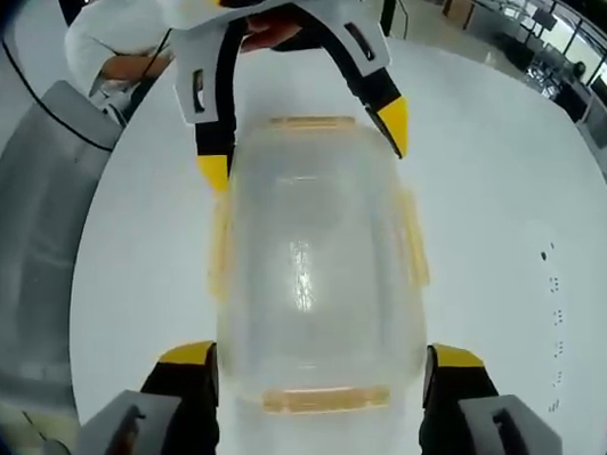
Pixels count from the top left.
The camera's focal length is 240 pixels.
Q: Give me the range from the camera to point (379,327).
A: 159 millimetres
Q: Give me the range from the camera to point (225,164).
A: 148 millimetres
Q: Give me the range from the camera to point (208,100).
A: 120 millimetres
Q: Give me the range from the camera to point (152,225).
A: 213 millimetres
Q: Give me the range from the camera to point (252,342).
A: 157 millimetres
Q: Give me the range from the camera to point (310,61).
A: 322 millimetres
